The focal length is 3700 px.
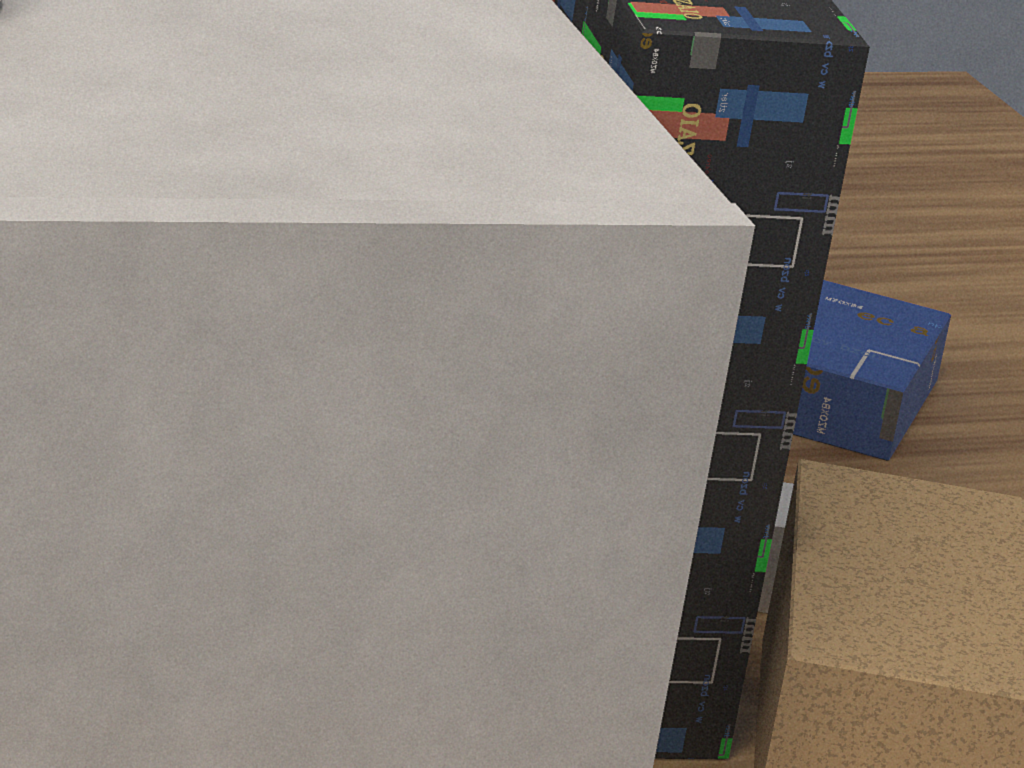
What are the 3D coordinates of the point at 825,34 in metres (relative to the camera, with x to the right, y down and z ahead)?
(0.079, -0.089, 0.938)

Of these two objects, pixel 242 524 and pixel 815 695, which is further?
pixel 815 695

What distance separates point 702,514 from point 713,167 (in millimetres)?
101

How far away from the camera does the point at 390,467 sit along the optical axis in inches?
32.82

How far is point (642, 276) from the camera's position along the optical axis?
0.83m

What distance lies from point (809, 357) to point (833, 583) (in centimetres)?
22.8

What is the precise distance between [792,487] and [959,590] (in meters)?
0.12

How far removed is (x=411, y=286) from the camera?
814 mm

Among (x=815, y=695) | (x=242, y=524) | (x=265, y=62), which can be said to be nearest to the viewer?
(x=242, y=524)

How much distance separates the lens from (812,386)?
3.982 feet

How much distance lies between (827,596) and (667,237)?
0.19 m

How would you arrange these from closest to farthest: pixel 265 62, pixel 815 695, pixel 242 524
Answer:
pixel 242 524
pixel 265 62
pixel 815 695

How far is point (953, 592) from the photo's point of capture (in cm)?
100.3

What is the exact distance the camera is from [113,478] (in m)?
0.81

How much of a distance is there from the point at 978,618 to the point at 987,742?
42 mm

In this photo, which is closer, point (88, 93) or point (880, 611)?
point (88, 93)

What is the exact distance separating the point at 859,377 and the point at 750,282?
255 mm

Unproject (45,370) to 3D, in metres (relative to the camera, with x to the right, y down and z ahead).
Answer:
(-0.100, -0.003, 0.796)

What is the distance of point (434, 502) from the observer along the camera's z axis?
84.2 cm

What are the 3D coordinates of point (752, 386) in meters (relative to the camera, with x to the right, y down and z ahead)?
(0.063, 0.001, 0.974)

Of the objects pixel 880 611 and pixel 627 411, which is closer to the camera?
pixel 627 411

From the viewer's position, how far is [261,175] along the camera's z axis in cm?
82.1

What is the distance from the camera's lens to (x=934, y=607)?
0.99 metres
